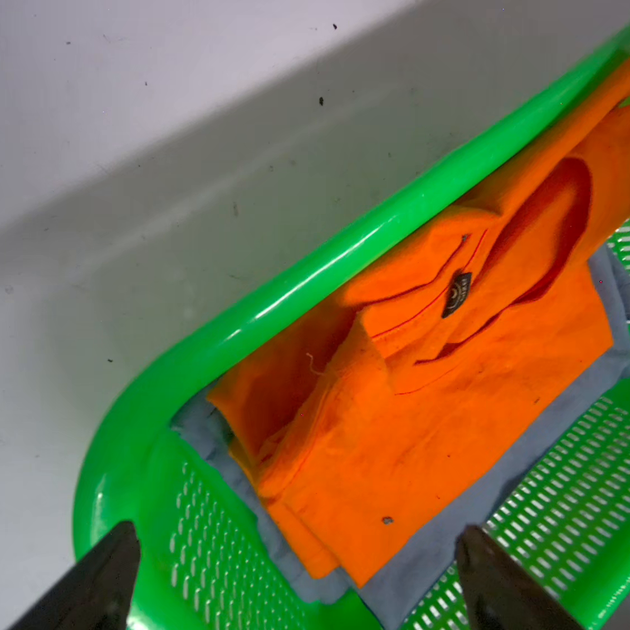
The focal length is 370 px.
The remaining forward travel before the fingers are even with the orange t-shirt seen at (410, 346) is 11.3 cm.
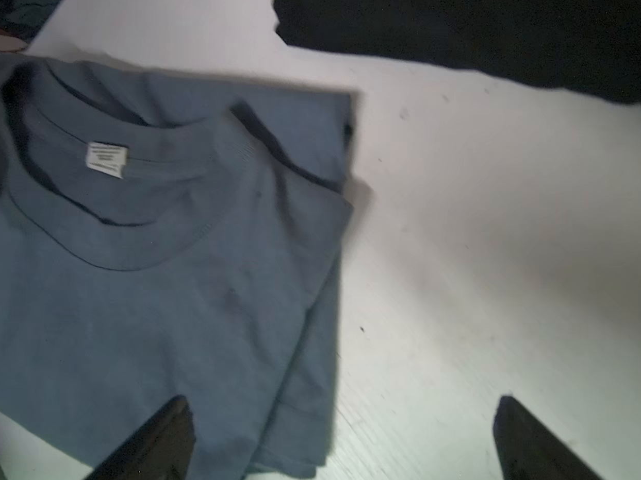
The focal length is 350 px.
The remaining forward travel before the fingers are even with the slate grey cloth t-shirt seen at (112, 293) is 10.3 cm.
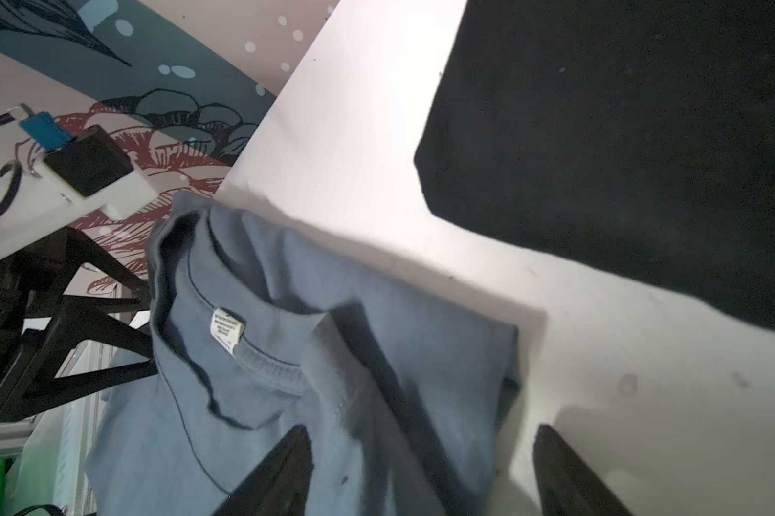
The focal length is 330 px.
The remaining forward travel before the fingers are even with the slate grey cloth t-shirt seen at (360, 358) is 3.1 cm.
